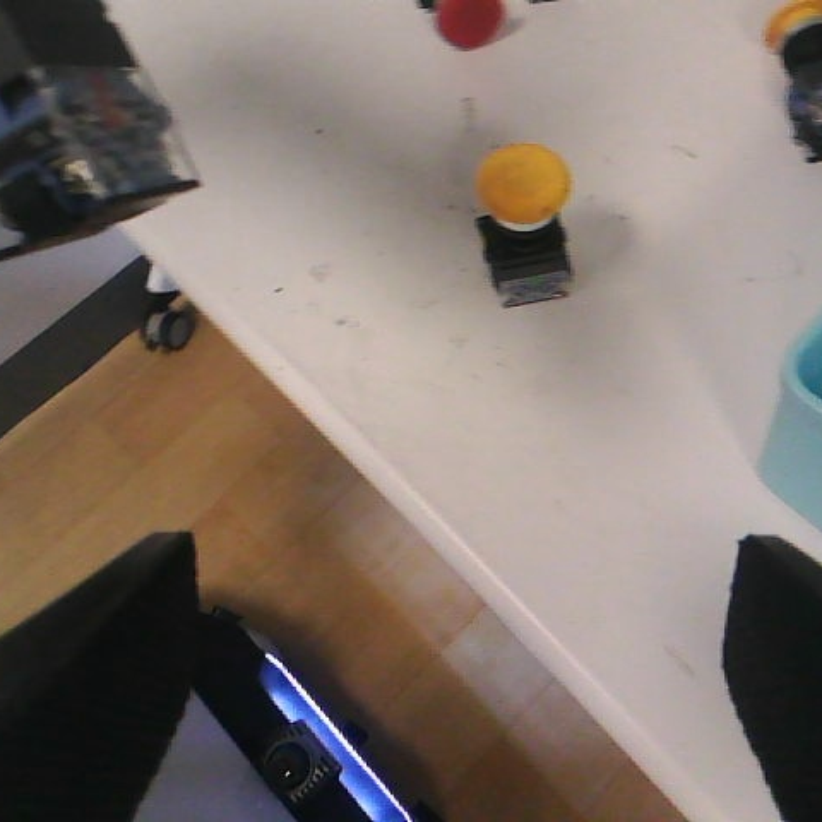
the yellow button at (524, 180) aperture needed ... 0.037 metres
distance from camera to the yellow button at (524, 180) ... 0.336 metres
